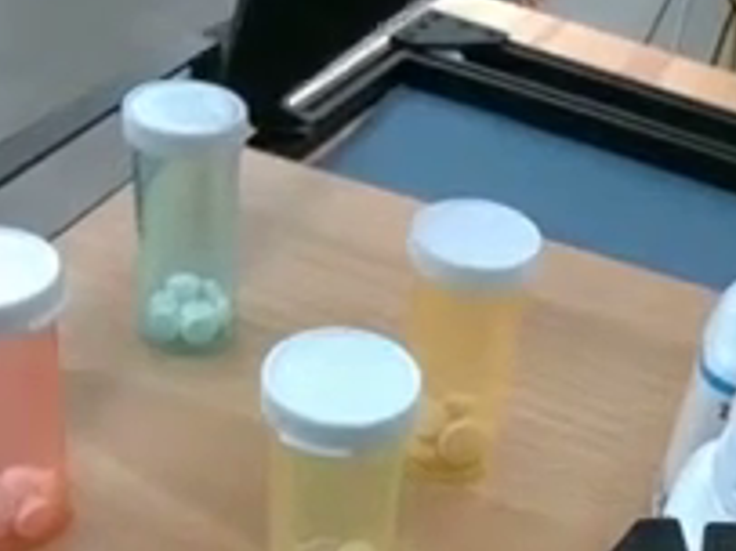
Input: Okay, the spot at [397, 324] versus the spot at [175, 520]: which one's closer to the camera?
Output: The spot at [175, 520].
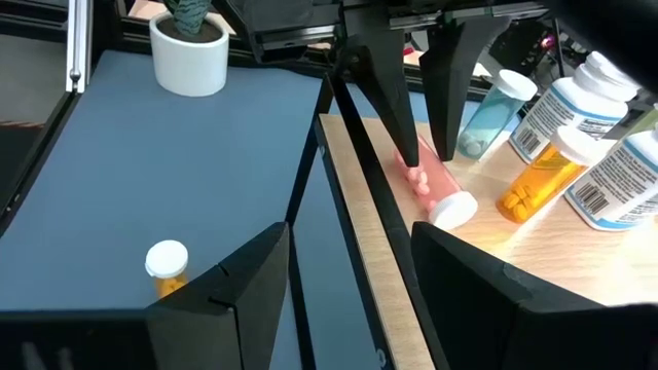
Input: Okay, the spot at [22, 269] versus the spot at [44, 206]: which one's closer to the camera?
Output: The spot at [22, 269].
